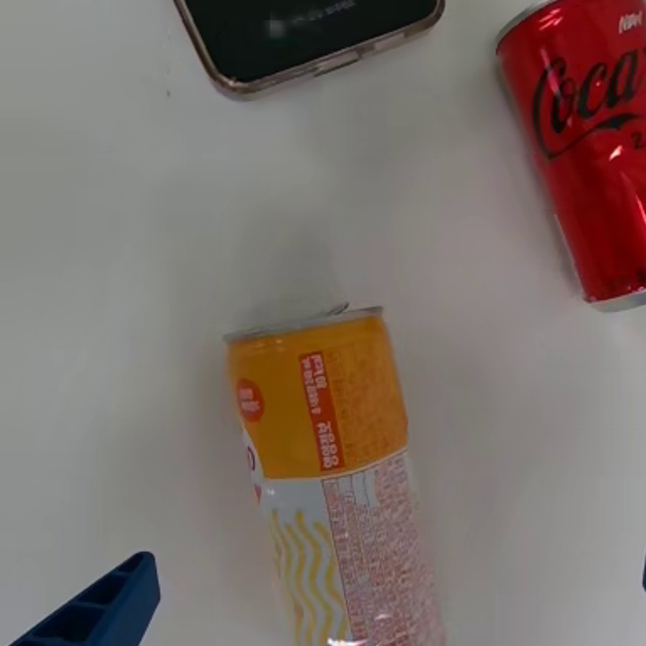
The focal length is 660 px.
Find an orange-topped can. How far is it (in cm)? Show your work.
Location: (338, 532)
Edges: (273, 544), (415, 512)
Size in the image = √((415 - 273)² + (544 - 512)²) = 146 px
Physical size ≈ 4.4 cm
Depth = focal length · physical size / size in the image = 660 · 4.4 / 146 = 19.9 cm
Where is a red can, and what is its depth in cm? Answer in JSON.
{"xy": [619, 144], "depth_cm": 21.4}
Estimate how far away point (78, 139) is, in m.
0.22
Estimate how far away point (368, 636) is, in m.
0.20
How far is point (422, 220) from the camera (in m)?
0.25
